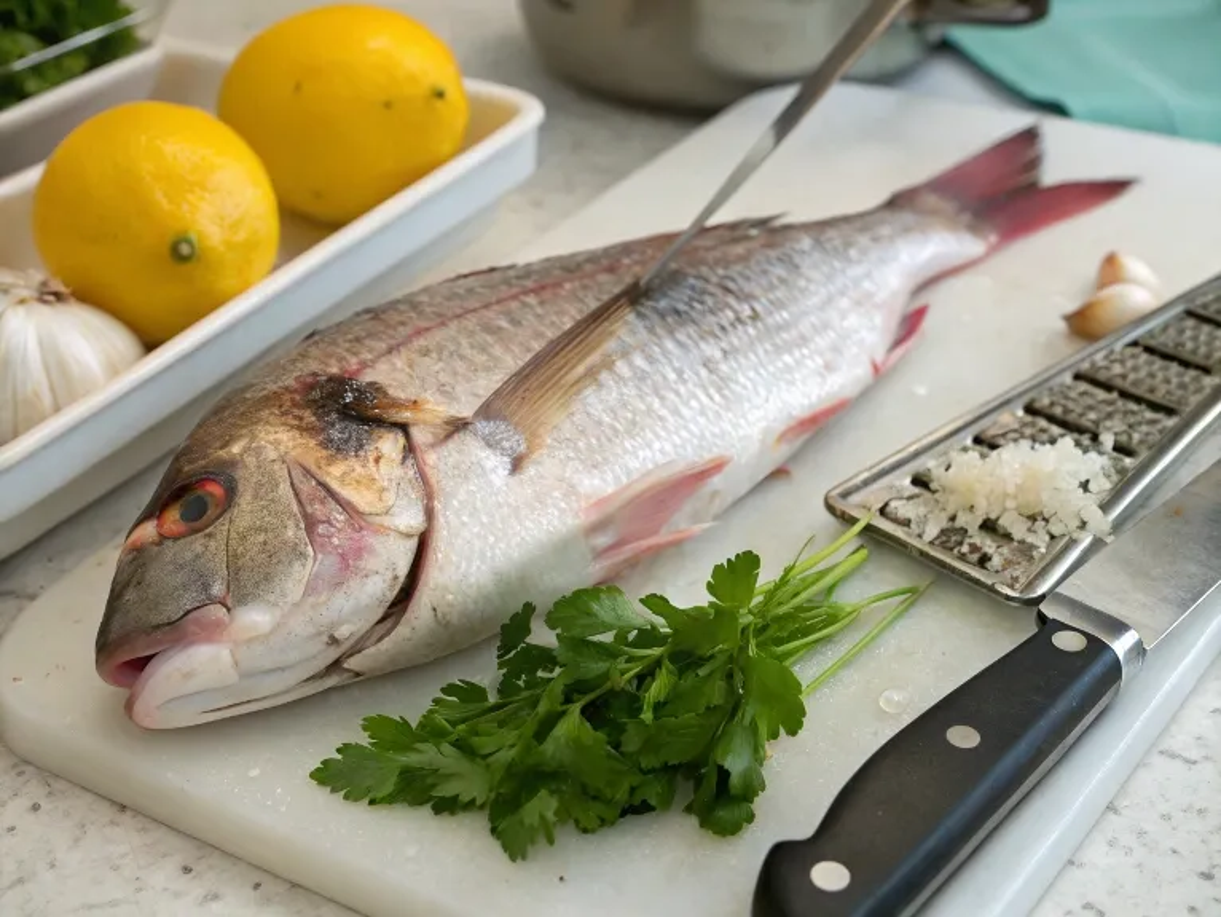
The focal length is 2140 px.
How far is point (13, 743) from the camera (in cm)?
52.3
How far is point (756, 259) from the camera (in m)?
0.61
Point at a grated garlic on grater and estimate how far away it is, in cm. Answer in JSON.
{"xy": [1019, 491], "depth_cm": 54.9}
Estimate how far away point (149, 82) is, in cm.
73.3
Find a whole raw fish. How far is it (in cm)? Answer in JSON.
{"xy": [518, 440], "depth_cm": 53.3}
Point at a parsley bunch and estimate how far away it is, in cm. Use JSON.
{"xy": [622, 705], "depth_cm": 49.0}
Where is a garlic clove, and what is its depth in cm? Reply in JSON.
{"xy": [1111, 310], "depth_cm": 64.5}
